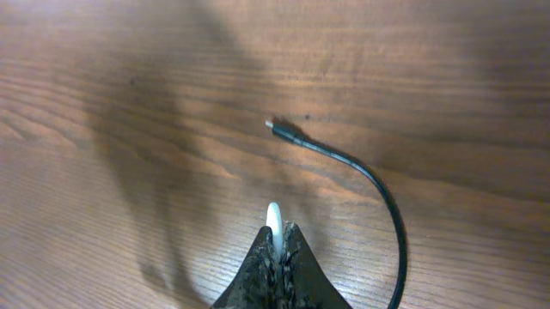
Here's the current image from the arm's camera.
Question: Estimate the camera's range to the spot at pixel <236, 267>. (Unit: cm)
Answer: 19.9 centimeters

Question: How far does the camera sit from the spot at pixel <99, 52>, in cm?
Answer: 29.4 centimeters

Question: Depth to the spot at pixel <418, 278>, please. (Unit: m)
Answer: 0.163 meters

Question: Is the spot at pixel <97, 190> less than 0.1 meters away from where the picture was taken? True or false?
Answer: False

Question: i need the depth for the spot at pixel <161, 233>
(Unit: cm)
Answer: 22.4 centimeters

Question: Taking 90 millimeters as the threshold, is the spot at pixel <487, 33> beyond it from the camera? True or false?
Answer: True

